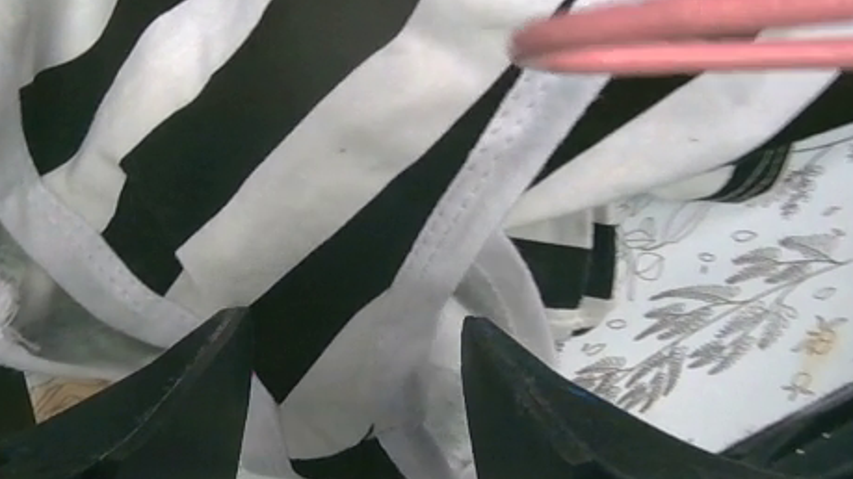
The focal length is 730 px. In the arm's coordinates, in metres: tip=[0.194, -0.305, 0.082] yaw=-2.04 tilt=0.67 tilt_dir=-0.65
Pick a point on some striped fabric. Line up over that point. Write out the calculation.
Striped fabric: at (209, 80)
Where the gripper would land: (354, 332)
Offset right in the picture ≈ -0.028 m
Offset up in the picture ≈ 0.050 m
Picture right, in the arm's axes = (cos(yaw), sin(yaw)) = (cos(-2.04), sin(-2.04)) = (-0.452, -0.892)
Picture up, in the arm's axes = (-sin(yaw), cos(yaw)) = (0.892, -0.452)
Move = offset right × picture right + offset up × picture up = -0.028 × (-0.452, -0.892) + 0.050 × (0.892, -0.452) = (0.057, 0.002) m
Goal = tip + move = (0.194, -0.305) + (0.057, 0.002) = (0.251, -0.303) m
Distance to move = √(0.057² + 0.002²) = 0.057 m
Lined up before moving (within 0.02 m)? 0.057 ≥ 0.02, so no
